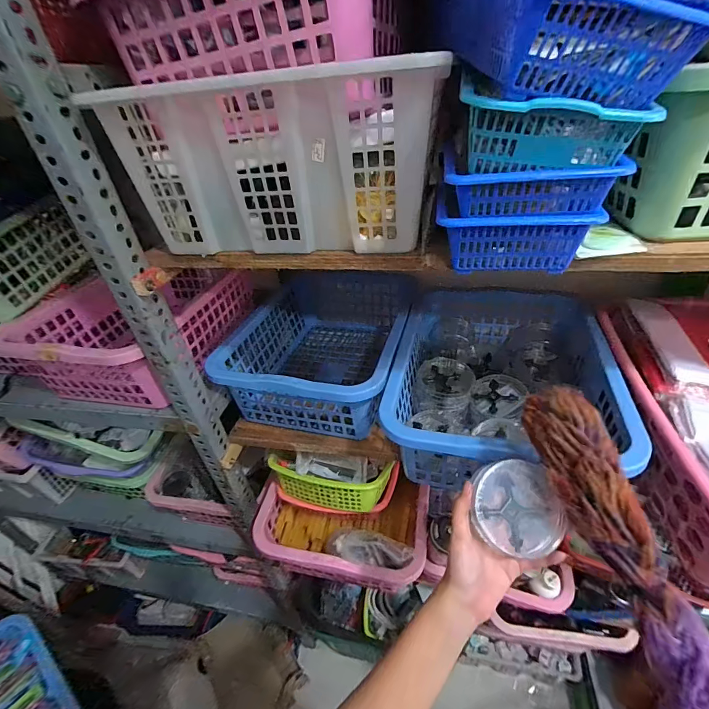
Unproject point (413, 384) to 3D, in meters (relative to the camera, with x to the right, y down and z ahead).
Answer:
(0.100, 0.050, 0.634)

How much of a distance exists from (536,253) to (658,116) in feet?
0.38

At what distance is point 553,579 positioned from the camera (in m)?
0.72

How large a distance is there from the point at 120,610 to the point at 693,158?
1.84 m

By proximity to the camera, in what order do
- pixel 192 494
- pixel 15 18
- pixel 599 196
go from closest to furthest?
pixel 599 196 < pixel 15 18 < pixel 192 494

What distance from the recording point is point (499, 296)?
787 millimetres

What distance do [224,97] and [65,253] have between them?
60.4 cm

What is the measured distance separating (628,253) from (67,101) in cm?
55.9

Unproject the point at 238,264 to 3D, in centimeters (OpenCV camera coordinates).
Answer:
(-14.0, -10.9, 45.7)

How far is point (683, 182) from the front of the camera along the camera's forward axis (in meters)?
0.33

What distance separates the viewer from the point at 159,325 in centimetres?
50.5

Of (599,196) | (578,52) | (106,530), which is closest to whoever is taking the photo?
(578,52)

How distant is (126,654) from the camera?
4.281 ft

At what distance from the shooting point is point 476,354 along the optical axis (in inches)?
28.08

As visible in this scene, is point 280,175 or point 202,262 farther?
point 202,262

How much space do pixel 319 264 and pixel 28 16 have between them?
0.33 meters

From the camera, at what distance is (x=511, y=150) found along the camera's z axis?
0.28 m

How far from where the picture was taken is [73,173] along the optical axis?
1.274 feet

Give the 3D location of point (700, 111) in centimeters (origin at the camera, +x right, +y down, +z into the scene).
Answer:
(27.3, -19.2, 29.7)

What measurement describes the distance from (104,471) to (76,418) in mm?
281

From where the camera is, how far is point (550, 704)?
1.11 meters

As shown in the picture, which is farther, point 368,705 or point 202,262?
point 202,262

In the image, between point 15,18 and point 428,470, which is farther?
point 428,470
